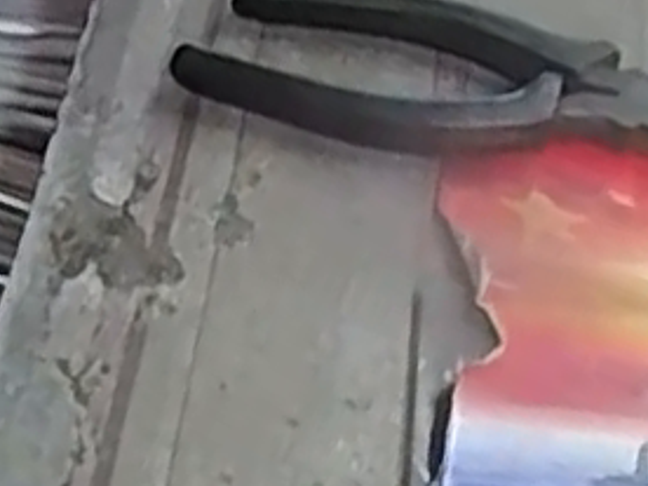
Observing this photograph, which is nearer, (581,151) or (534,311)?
(534,311)

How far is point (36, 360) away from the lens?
33.2cm

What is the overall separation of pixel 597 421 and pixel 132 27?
18.0cm

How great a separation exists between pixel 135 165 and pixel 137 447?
90 millimetres

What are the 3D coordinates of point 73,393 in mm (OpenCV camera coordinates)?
(-60, 36, 327)

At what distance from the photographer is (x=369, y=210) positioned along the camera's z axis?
36.7 centimetres

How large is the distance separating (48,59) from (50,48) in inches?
0.42

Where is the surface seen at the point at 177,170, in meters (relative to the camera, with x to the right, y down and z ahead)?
(-0.040, -0.020, 0.375)

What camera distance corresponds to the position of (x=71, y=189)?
36.8 cm

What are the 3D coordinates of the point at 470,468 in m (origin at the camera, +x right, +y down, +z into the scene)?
(0.033, 0.051, 0.312)

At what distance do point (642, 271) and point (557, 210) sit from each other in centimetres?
2.8

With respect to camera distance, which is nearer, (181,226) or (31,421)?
(31,421)

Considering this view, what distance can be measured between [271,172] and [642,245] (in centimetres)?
9.9

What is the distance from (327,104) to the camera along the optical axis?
0.38 m

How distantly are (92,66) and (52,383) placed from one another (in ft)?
0.36

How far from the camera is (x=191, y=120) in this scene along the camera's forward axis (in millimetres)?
387

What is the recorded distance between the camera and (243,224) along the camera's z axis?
36.1cm

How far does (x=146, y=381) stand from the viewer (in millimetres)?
329

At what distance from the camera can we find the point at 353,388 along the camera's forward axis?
1.086ft

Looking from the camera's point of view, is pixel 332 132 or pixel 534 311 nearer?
pixel 534 311

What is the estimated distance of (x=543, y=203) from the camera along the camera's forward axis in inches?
14.50
